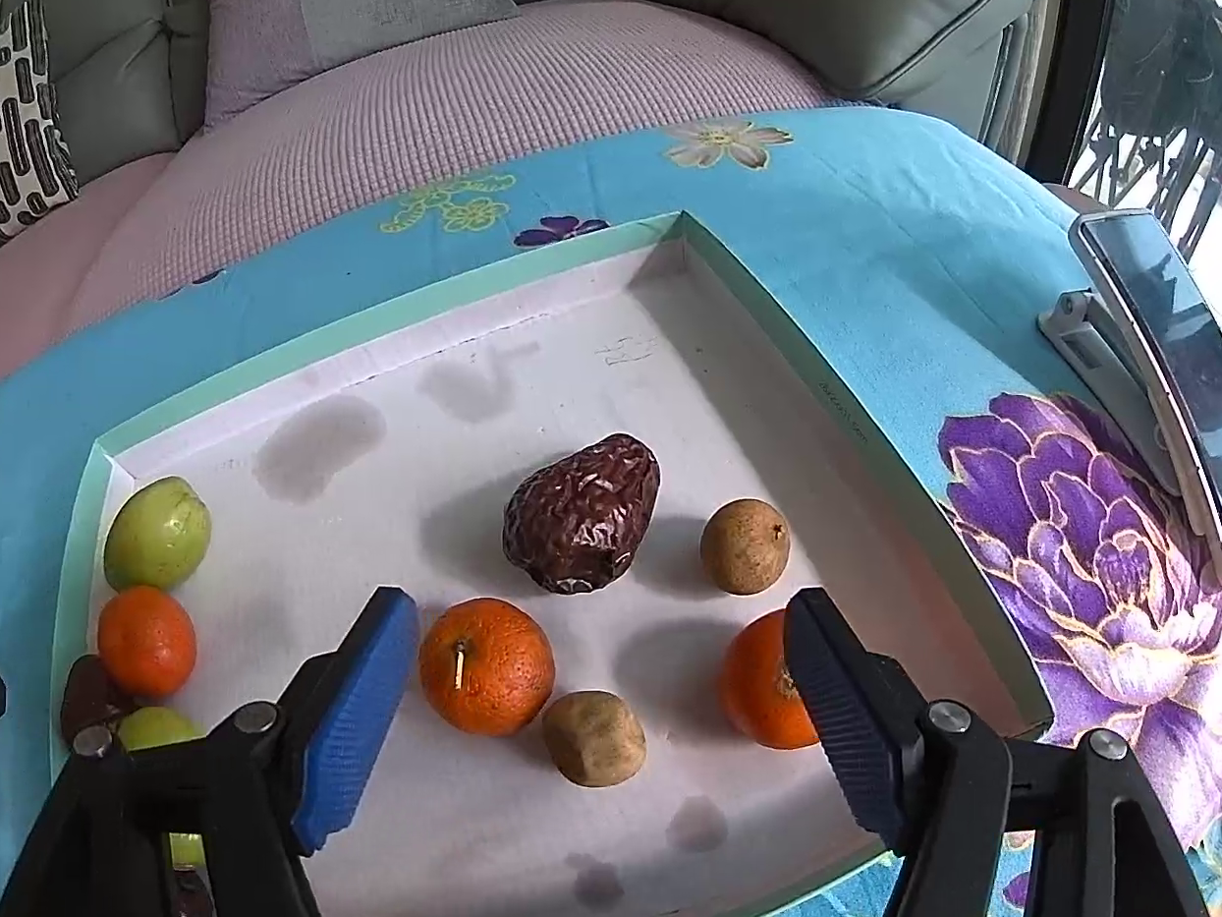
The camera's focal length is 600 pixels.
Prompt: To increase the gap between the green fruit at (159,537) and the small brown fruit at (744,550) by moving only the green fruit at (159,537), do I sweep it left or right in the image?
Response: left

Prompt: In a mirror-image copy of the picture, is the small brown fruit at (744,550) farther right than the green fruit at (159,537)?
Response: no

